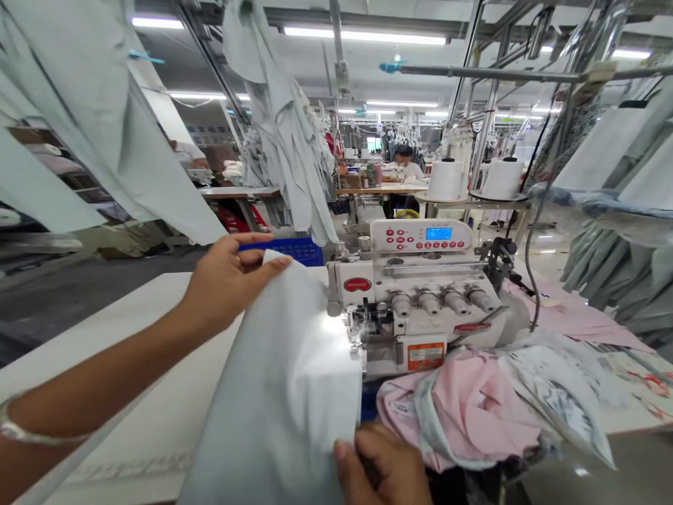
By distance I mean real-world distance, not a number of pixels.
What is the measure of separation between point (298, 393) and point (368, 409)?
0.157 metres

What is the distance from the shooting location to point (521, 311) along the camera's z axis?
0.969ft

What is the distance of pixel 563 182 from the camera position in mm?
328

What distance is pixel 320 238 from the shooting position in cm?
112.3

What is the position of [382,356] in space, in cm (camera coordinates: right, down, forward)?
(6.6, 19.7, 31.5)

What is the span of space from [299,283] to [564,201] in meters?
0.470

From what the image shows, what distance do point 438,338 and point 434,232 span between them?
201 mm

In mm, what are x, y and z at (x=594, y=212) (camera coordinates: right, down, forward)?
(376, -80, 240)

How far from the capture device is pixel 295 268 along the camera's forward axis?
30.6 cm

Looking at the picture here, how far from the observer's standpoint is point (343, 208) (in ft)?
7.617

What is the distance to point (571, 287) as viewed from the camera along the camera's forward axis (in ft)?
2.066

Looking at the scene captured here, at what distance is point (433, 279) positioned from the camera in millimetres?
272

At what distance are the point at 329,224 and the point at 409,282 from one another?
84.7 cm

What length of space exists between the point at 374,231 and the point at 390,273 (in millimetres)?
85

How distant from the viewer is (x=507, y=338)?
31.5cm

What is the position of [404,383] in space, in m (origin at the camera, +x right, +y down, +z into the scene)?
(0.093, 0.241, 0.297)

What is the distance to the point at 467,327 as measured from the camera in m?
0.290
